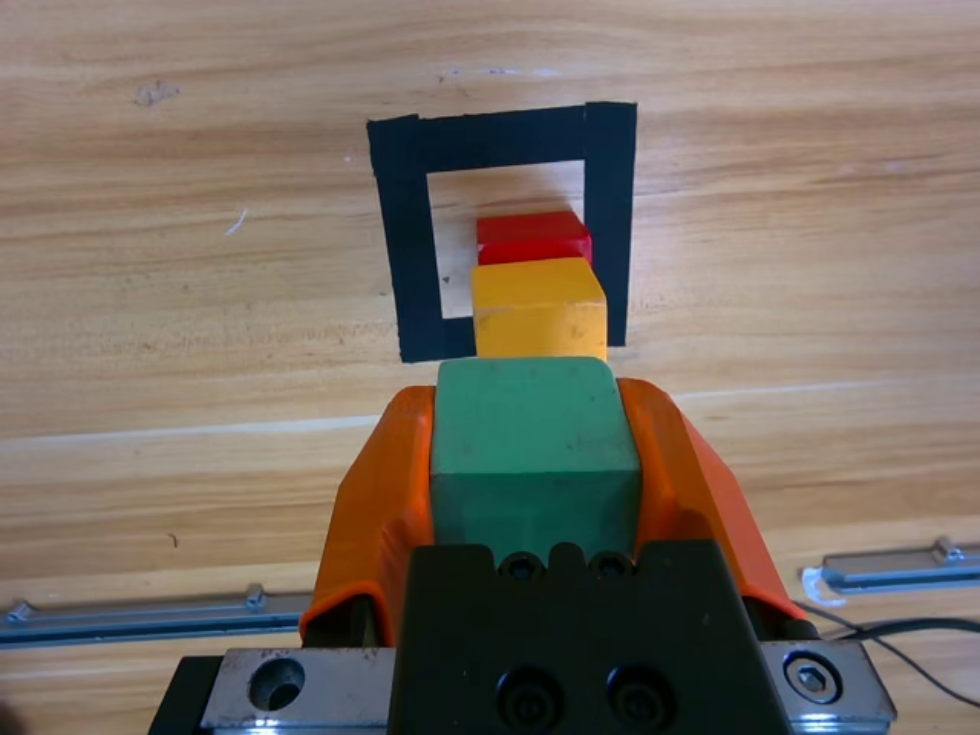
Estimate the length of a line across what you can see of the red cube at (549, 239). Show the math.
Physical size ~ 4.0 cm
Edges: (476, 239), (590, 239)
Size in pixels = 590 - 476 = 114 px
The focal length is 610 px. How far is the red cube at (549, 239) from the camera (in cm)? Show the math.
Distance from the camera = focal length * physical size / size in pixels = 610 * 4.0 / 114 = 21.4 cm
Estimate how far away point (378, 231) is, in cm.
24.7
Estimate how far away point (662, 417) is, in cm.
11.4
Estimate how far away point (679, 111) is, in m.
0.23
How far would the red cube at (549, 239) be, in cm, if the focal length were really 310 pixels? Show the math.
Distance from the camera = focal length * physical size / size in pixels = 310 * 4.0 / 114 = 10.9 cm
